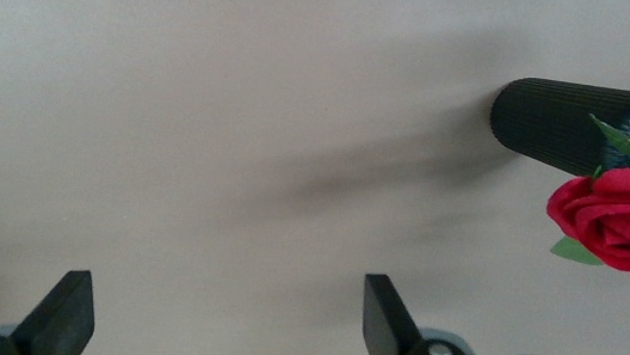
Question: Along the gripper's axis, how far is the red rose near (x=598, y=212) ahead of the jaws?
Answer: around 8.4 cm

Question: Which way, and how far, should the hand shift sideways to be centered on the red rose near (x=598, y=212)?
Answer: right 19.5 cm

